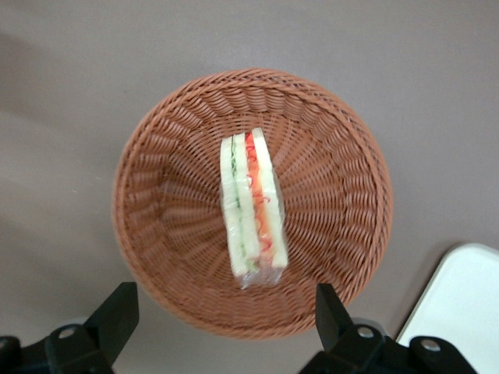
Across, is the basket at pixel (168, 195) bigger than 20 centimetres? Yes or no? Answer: yes
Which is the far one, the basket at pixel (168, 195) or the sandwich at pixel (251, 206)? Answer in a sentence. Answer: Between the sandwich at pixel (251, 206) and the basket at pixel (168, 195), the one that lies farther from the camera is the basket.
